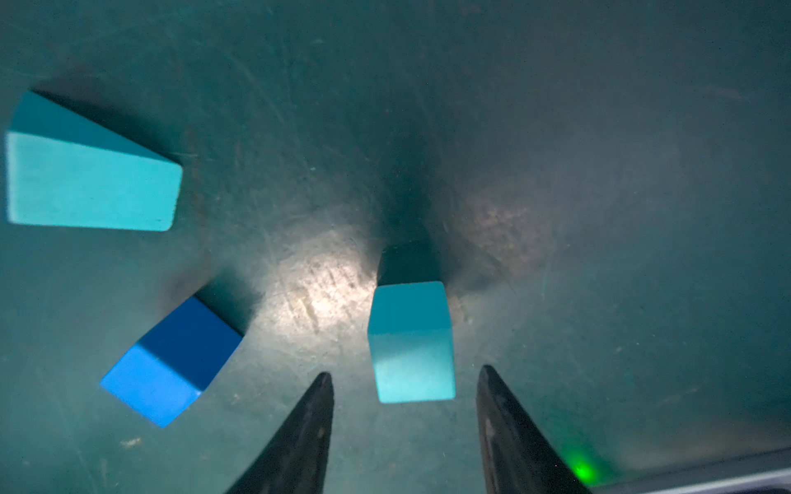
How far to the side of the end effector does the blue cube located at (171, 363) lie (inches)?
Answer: Left 3.3 in
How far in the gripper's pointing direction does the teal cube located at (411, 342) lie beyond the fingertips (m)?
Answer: 0.008 m
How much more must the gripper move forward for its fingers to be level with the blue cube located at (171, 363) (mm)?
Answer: 11 mm
